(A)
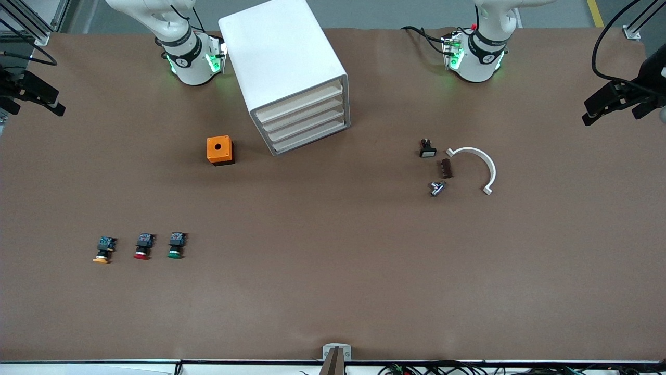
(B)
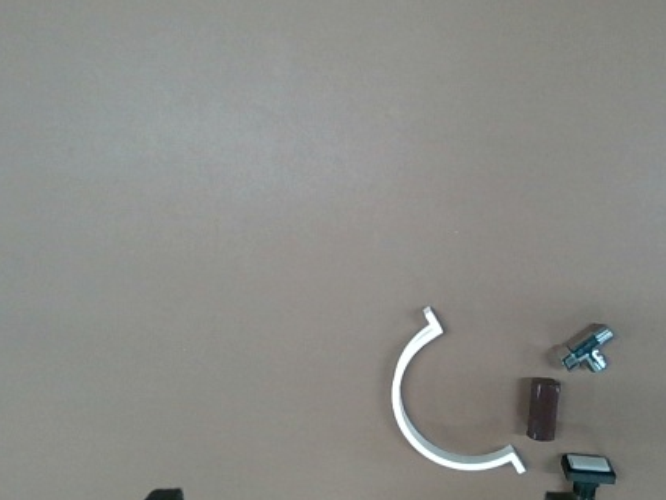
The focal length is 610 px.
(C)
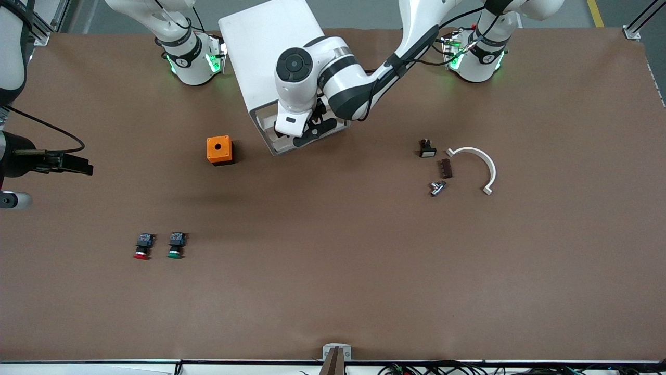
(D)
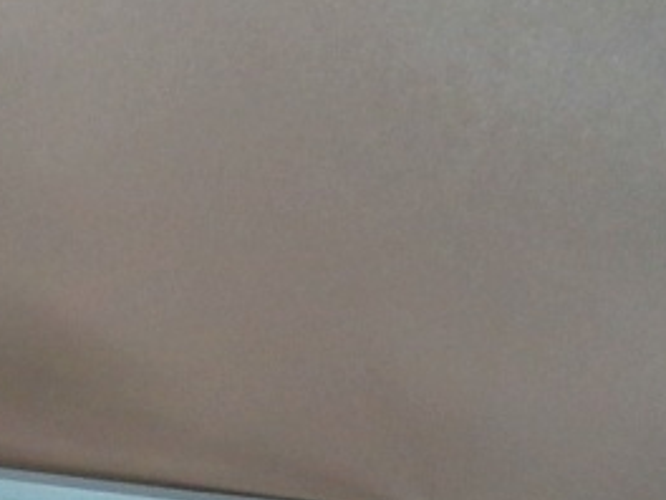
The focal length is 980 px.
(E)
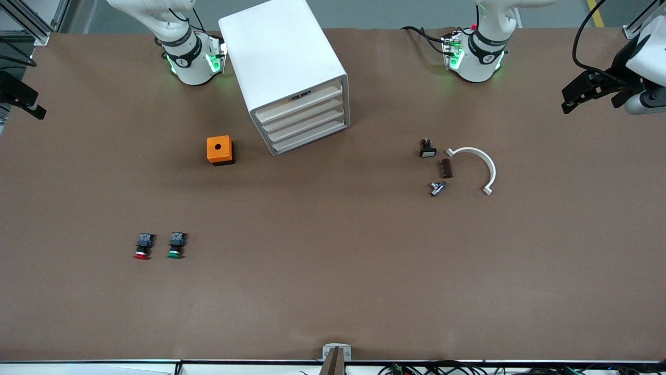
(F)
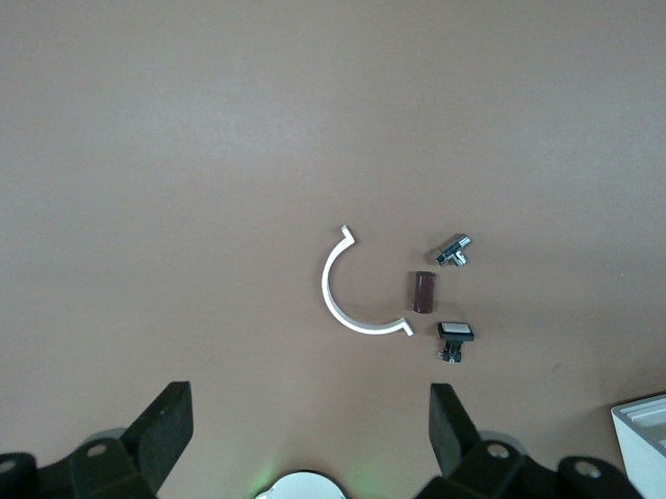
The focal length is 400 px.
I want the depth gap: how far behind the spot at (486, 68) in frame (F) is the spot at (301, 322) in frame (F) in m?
roughly 0.088m
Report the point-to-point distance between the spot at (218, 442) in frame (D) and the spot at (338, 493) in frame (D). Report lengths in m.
roughly 0.045m
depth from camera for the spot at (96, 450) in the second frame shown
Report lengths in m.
roughly 0.696m
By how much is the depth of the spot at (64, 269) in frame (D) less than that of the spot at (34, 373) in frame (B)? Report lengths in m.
0.401m
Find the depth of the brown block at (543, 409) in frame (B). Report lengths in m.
roughly 0.593m
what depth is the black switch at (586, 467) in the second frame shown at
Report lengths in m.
roughly 0.586m
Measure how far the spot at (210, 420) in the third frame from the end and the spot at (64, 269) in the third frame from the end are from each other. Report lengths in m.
roughly 0.069m
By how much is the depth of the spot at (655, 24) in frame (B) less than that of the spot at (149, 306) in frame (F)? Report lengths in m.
0.095m
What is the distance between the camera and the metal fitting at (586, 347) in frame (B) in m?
roughly 0.587m
